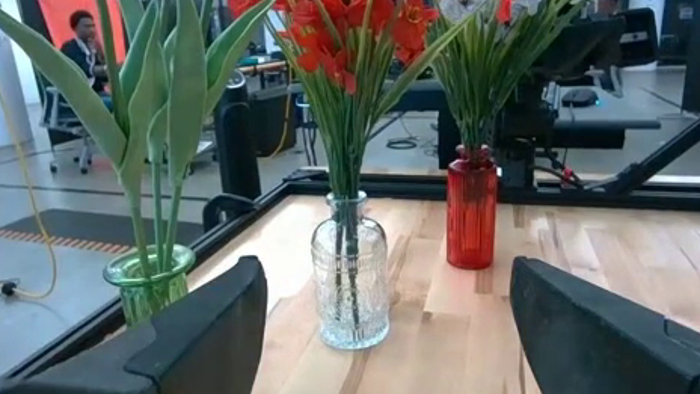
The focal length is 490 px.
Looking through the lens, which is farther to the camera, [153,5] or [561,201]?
[561,201]

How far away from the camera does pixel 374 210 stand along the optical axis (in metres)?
0.730

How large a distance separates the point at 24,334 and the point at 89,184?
7.738 feet

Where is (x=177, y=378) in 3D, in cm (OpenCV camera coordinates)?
(-2.3, 2.4, 6.4)

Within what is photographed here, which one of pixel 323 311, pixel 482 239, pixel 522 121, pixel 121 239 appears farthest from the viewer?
pixel 121 239

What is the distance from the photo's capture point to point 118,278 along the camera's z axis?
262 mm

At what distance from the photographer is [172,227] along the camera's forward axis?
0.269m

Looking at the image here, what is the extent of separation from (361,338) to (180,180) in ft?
0.616

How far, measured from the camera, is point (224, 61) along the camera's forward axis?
0.244 metres

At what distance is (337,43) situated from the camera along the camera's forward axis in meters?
0.295

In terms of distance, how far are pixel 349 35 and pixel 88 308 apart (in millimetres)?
2355

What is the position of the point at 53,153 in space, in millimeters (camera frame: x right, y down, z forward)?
(-3227, -475, 5258)

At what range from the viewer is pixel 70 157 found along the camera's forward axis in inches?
199.81

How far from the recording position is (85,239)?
297.6 centimetres

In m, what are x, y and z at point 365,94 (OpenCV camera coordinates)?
(0.010, -0.067, 0.318)

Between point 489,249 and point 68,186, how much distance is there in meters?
4.414

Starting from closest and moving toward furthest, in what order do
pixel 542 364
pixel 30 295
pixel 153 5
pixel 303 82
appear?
pixel 542 364 < pixel 153 5 < pixel 303 82 < pixel 30 295

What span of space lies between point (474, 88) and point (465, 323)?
0.207 metres

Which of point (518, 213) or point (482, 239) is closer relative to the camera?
point (482, 239)

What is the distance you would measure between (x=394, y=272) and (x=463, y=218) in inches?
4.21

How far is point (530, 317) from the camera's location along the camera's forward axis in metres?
0.098

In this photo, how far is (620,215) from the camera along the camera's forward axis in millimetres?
664
